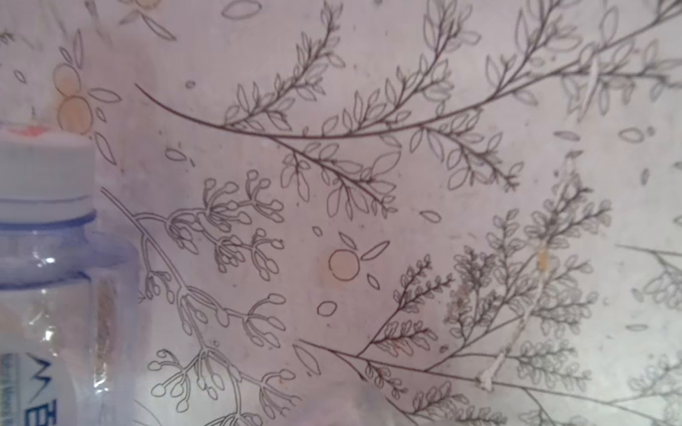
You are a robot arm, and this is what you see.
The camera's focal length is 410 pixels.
distance from camera to the point at [453, 34]: 101 mm
depth at the point at [363, 77]: 108 mm
the point at [356, 196] camera range: 113 mm
the point at [600, 0] distance from viewpoint: 91 mm
